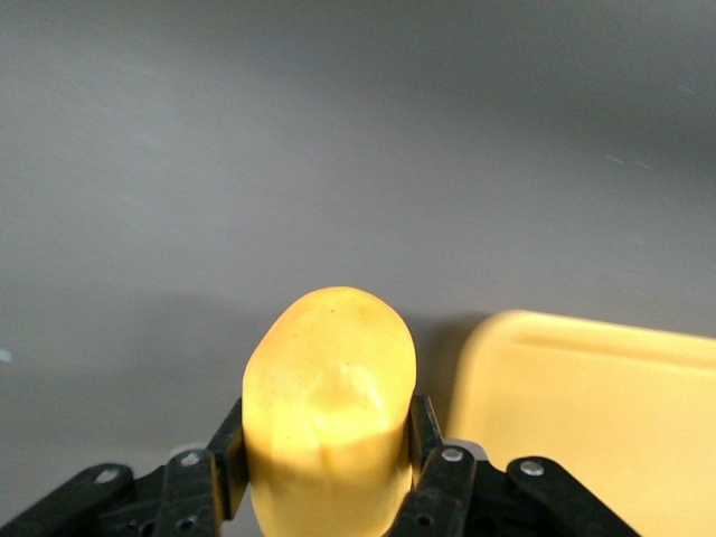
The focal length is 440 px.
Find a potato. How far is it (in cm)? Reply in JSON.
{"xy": [328, 403], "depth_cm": 12.6}
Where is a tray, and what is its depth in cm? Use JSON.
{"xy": [593, 414], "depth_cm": 29.6}
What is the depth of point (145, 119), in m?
0.250
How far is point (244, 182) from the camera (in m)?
0.260
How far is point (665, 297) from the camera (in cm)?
30.5
